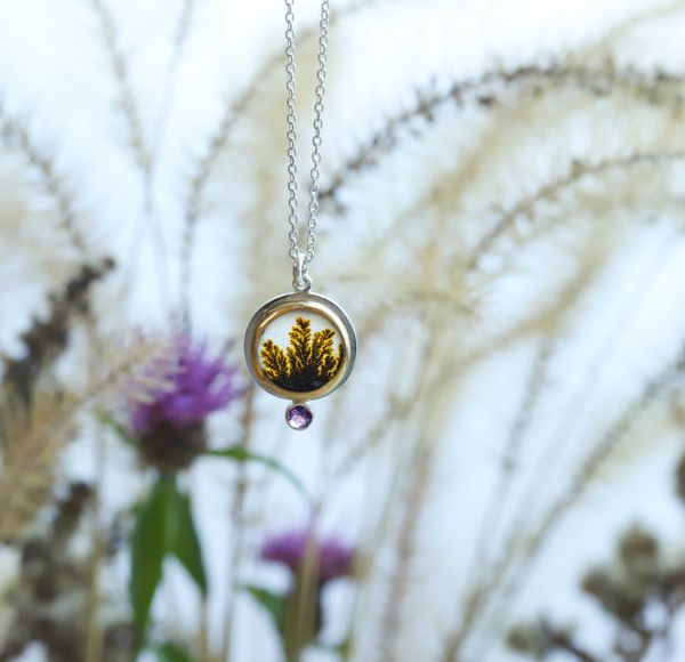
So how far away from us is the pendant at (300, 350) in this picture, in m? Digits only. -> 0.221
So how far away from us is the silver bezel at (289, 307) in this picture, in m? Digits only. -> 0.219
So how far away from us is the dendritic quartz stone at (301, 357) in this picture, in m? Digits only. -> 0.221
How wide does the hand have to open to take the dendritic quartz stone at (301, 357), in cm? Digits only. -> 1.2
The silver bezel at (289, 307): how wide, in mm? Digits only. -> 16
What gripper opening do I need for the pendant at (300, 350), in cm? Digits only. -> 1.6
